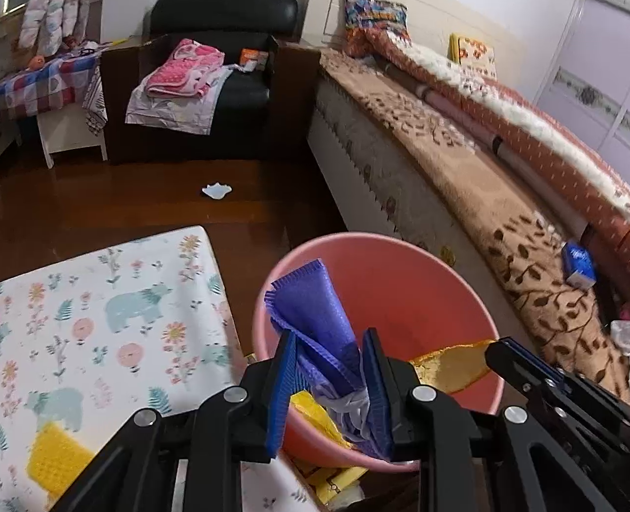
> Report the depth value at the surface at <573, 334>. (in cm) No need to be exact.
30 cm.
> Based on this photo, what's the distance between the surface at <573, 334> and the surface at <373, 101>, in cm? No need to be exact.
78 cm.
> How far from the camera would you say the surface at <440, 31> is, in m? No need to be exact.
1.47 m.
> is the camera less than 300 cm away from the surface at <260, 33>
Yep.
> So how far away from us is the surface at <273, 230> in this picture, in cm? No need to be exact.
106 cm.
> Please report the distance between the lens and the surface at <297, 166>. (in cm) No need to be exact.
136 cm.
